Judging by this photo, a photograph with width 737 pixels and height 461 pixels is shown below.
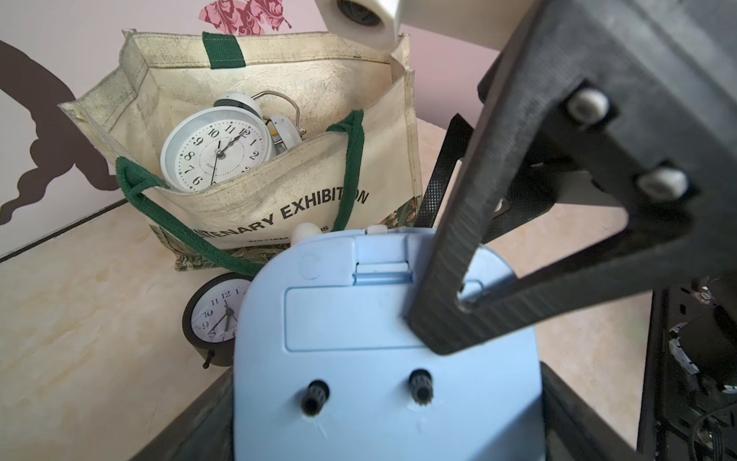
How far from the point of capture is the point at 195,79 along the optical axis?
1.083 feet

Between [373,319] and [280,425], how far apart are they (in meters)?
0.036

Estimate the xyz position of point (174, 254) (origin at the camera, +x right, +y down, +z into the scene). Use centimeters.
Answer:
(-26.7, 3.0, 41.4)

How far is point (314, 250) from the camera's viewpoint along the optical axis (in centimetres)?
8.4

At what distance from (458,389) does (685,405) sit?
40.1cm

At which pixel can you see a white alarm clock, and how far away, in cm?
(216, 151), 28.9 cm

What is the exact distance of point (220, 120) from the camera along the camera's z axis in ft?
0.993

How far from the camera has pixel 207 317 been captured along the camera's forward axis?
321mm

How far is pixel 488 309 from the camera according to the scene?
7.3 cm

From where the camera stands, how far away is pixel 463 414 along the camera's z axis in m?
0.077

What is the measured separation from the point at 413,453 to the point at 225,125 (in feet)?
1.038

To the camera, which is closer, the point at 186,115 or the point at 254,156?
the point at 254,156

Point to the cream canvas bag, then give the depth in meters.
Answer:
[278, 196], 0.245 meters

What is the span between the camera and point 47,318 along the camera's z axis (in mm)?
353

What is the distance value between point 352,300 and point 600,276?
0.200 feet

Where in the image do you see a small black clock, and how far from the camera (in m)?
(216, 316), 0.324 m

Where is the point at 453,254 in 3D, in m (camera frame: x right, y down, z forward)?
(0.021, 0.006, 0.071)

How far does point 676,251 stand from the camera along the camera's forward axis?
0.059 m

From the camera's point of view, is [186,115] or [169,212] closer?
[169,212]

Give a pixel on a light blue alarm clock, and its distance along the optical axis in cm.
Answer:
(380, 374), 7.8 cm

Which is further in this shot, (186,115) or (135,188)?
(186,115)
